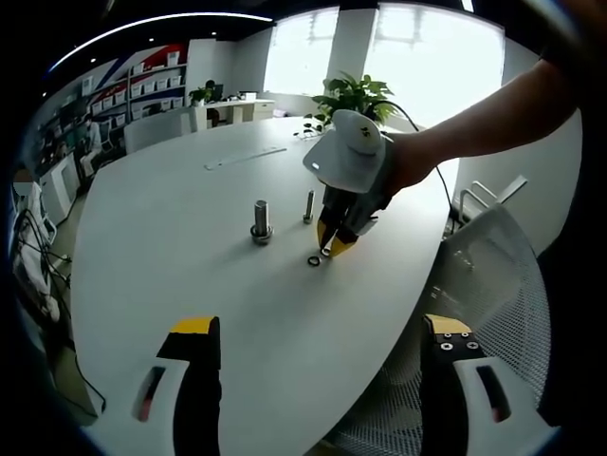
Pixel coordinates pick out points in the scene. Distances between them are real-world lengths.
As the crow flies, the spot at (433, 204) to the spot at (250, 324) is 56.1 cm.
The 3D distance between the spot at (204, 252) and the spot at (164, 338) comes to 14.6 cm.
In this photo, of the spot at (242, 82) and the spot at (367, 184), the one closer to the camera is the spot at (367, 184).
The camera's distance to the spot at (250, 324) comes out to 20.4 cm.
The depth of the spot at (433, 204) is 51.5 cm.
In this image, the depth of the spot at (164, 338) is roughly 16.1 cm.
